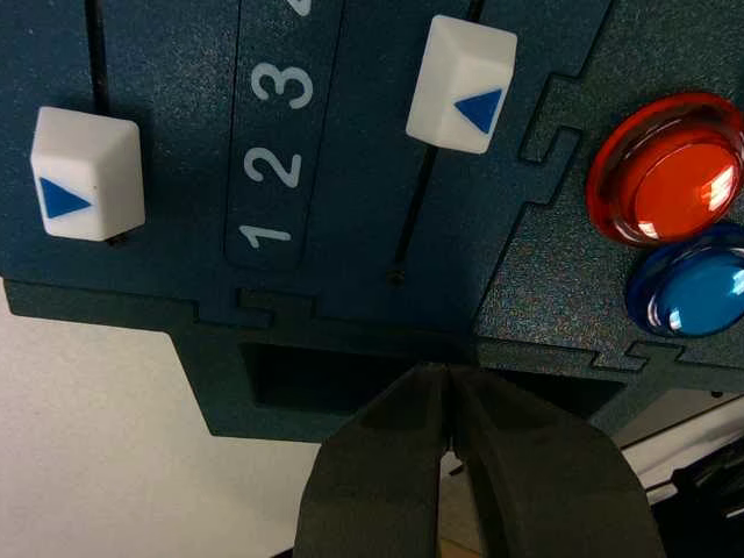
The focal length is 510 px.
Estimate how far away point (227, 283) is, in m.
0.096
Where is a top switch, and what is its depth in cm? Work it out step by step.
Pixel: (470, 51)
Opposite edges: (418, 75), (505, 97)
Span in the image = √((505 − 418)² + (97 − 75)²) = 90 px
Real span ≈ 1.3 cm
Depth = focal length × real span ÷ span in the image = 510 × 1.3 ÷ 90 = 7.4 cm
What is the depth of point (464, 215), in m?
0.092
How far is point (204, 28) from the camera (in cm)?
6.9
